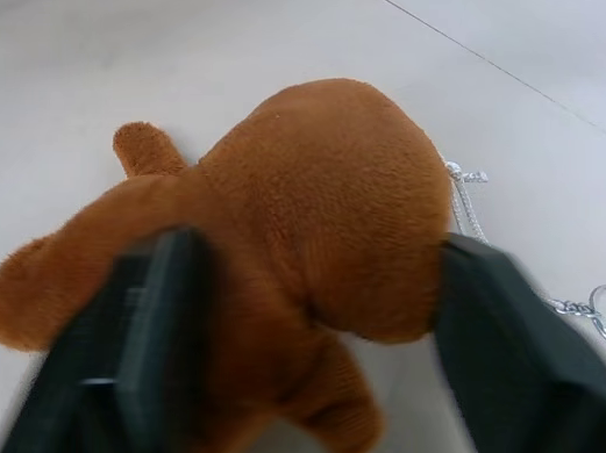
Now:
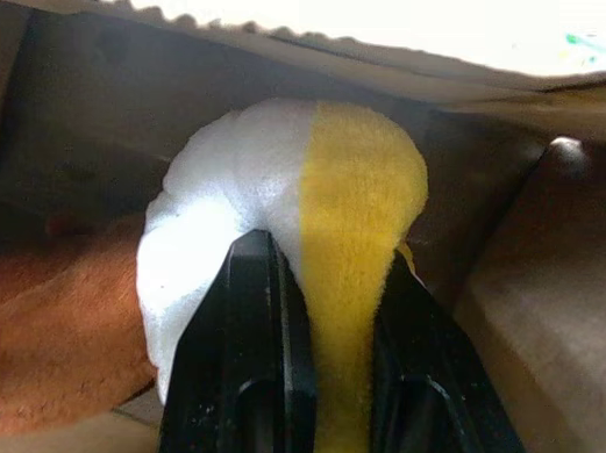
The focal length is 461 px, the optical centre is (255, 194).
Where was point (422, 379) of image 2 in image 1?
on the gripper
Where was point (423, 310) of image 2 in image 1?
on the gripper
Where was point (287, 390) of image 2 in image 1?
moved
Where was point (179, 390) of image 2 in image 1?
on the gripper
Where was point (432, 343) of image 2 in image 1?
on the gripper
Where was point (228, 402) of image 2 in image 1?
on the gripper
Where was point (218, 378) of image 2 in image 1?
on the gripper
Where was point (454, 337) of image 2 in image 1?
on the gripper
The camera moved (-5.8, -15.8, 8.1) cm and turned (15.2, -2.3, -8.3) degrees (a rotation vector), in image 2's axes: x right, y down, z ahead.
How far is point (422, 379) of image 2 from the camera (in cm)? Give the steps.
Same point in image 1: it moves with the camera, so can't triangulate
Estimated depth ≈ 6.0 cm
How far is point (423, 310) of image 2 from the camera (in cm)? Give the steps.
Same point in image 1: it moves with the camera, so can't triangulate
Estimated depth ≈ 6.8 cm
